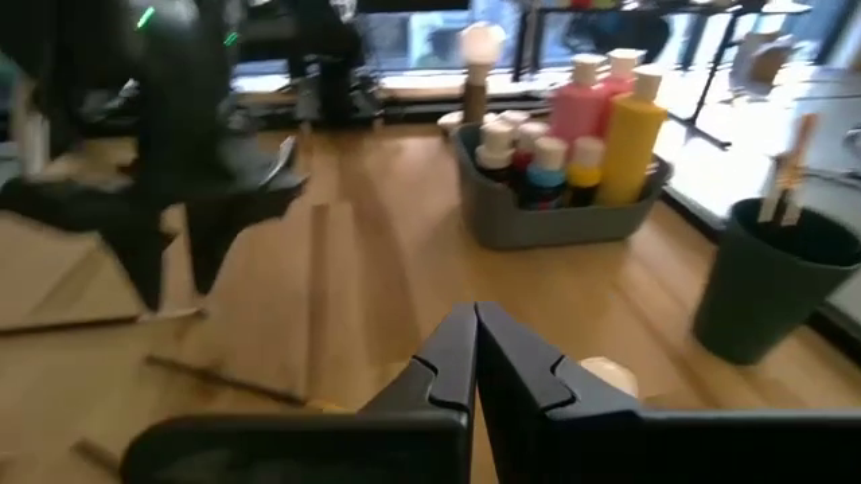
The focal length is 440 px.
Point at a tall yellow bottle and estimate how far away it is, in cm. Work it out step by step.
Pixel: (638, 118)
Opposite edges: (623, 204), (646, 66)
Size in pixels = √((646 − 623)² + (204 − 66)²) = 140 px
Actual size ≈ 12.7 cm
Distance from the camera = focal length × actual size / size in pixels = 440 × 12.7 / 140 = 39.9 cm
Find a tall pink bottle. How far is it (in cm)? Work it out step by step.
Pixel: (579, 101)
Opposite edges: (573, 140), (584, 54)
Size in pixels = √((584 − 573)² + (140 − 54)²) = 87 px
Actual size ≈ 7.8 cm
Distance from the camera = focal length × actual size / size in pixels = 440 × 7.8 / 87 = 39.4 cm
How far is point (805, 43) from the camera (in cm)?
409.8
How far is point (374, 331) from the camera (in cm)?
34.1
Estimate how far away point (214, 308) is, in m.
0.353
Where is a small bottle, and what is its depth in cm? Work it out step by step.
Pixel: (584, 167)
Opposite edges: (580, 205), (588, 137)
Size in pixels = √((588 − 580)² + (205 − 137)²) = 68 px
Actual size ≈ 6.5 cm
Distance from the camera = focal length × actual size / size in pixels = 440 × 6.5 / 68 = 42.1 cm
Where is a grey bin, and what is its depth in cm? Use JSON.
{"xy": [506, 227], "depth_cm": 40.6}
